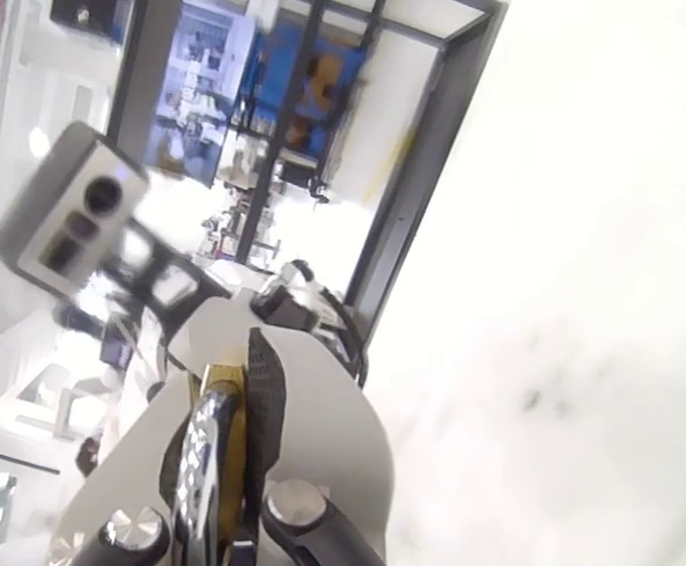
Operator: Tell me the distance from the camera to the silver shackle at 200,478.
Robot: 9.6 centimetres.
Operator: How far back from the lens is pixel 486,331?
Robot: 38.9 centimetres.
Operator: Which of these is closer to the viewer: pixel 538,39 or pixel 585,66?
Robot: Pixel 585,66.
